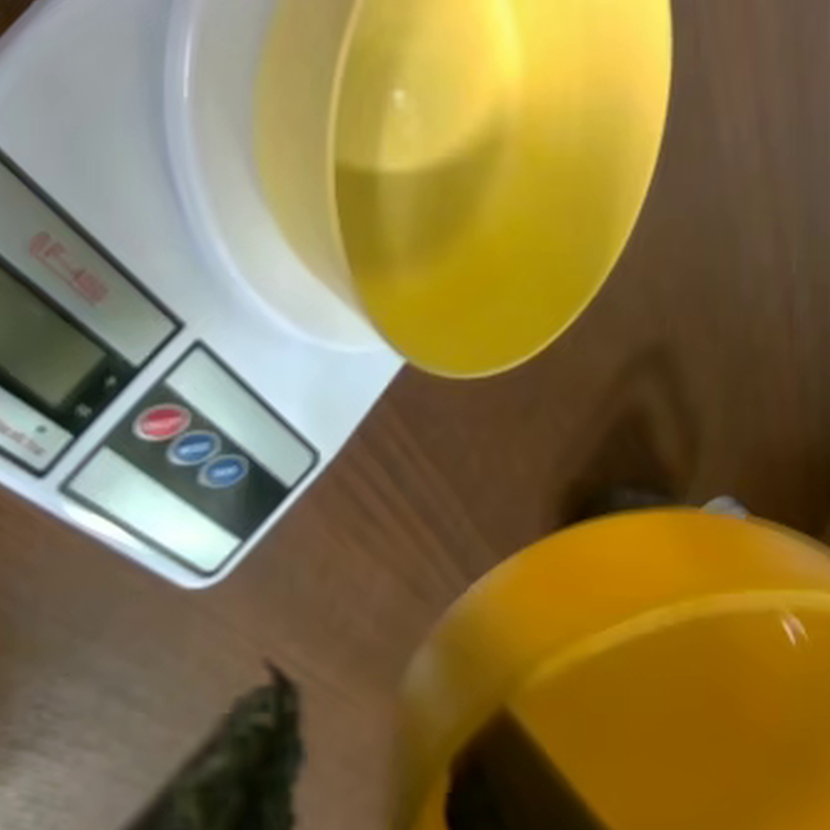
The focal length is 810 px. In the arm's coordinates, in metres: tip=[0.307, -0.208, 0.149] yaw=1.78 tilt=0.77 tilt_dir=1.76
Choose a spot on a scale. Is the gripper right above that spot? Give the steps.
Scale: at (21, 299)
Spot straight below the gripper: (381, 731)
Offset right in the image ≈ 0.018 m (as if seen from straight overhead; perspective puts the point's pixel left of the landing spot)
Offset up in the image ≈ 0.018 m
Image right, in the arm's axes = (cos(yaw), sin(yaw)) = (cos(1.78), sin(1.78)) = (-0.208, 0.978)
Image up, in the arm's axes = (-sin(yaw), cos(yaw)) = (-0.978, -0.208)
Move = offset right × image right + offset up × image up = 0.018 × (-0.208, 0.978) + 0.018 × (-0.978, -0.208) = (-0.021, 0.014) m
New position = tip + move = (0.307, -0.208) + (-0.021, 0.014) = (0.286, -0.194) m
Length of the move = √((-0.021)² + 0.014²) = 0.025 m
Lined up (within 0.02 m)? 0.025 ≥ 0.02, so no
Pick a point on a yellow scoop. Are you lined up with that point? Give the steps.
Yellow scoop: at (463, 110)
Spot straight below the gripper: (381, 731)
Offset right in the image ≈ 0.141 m
Offset up in the image ≈ 0.054 m
Image right, in the arm's axes = (cos(yaw), sin(yaw)) = (cos(1.78), sin(1.78)) = (-0.208, 0.978)
Image up, in the arm's axes = (-sin(yaw), cos(yaw)) = (-0.978, -0.208)
Move = offset right × image right + offset up × image up = 0.141 × (-0.208, 0.978) + 0.054 × (-0.978, -0.208) = (-0.082, 0.127) m
New position = tip + move = (0.307, -0.208) + (-0.082, 0.127) = (0.225, -0.081) m
Length of the move = √((-0.082)² + 0.127²) = 0.151 m
Lined up (within 0.02 m)? 0.151 ≥ 0.02, so no
